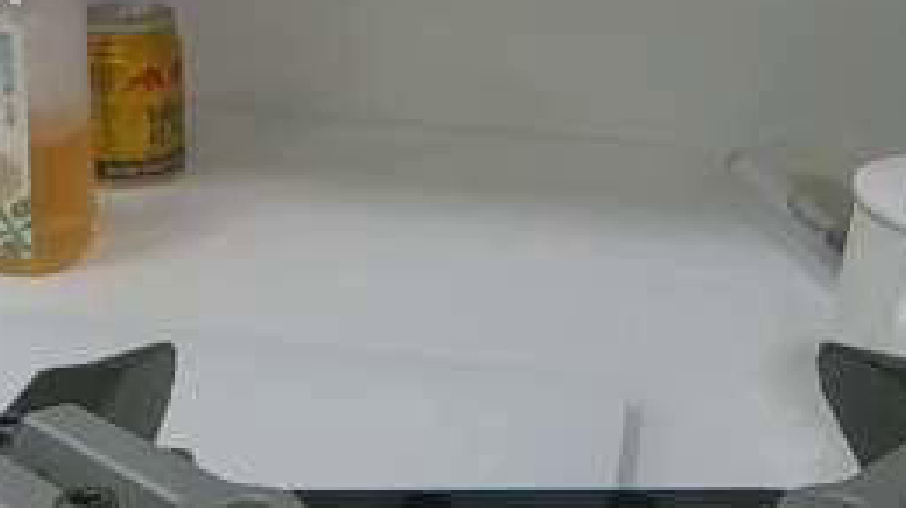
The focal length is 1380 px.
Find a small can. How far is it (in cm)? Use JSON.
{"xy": [134, 92], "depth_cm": 73.7}
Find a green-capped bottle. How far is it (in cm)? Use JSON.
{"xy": [8, 54], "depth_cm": 61.2}
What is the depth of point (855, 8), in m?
0.788
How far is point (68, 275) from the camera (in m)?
0.649
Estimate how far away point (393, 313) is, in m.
0.612
